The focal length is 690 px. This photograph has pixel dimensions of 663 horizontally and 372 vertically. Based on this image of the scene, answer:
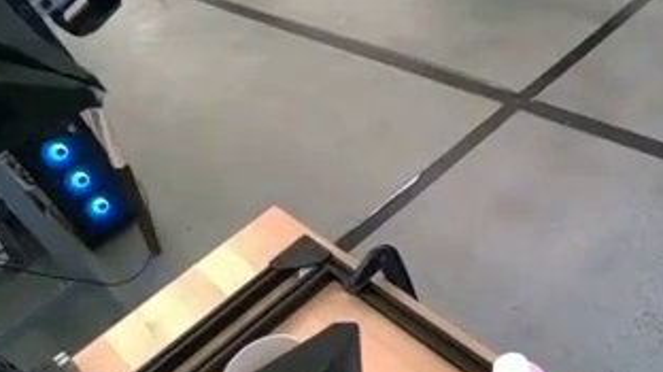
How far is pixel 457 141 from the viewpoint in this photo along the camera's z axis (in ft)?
7.85

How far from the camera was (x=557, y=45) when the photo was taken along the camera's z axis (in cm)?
264.7

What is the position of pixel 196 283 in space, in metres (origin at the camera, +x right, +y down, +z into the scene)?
(-0.171, 0.130, 0.946)

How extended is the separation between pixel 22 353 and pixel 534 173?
64.07 inches

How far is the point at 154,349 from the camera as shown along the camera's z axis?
0.88m

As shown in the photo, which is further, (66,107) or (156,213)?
(156,213)

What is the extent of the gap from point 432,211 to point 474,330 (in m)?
0.51

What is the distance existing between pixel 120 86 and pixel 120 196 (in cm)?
114.3

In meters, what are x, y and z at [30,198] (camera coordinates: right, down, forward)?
(-0.767, 0.039, 1.975)

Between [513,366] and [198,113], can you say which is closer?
[513,366]

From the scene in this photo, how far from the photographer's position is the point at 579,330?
1633 millimetres

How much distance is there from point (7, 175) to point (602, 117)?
1.75 meters

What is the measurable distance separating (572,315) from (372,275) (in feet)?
3.43

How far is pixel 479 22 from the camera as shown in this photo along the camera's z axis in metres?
2.98

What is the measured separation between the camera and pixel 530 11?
9.560 feet

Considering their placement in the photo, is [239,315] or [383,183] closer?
[239,315]

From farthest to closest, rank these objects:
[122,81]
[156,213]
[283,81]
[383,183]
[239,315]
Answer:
1. [122,81]
2. [283,81]
3. [156,213]
4. [383,183]
5. [239,315]

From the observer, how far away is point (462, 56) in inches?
110.74

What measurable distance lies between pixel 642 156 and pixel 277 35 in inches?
78.26

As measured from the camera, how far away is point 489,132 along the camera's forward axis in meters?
2.38

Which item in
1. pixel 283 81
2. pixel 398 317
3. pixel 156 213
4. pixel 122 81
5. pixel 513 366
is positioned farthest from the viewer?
pixel 122 81

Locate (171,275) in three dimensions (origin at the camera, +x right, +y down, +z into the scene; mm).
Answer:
(-505, 293, 2354)

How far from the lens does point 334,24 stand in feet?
11.08
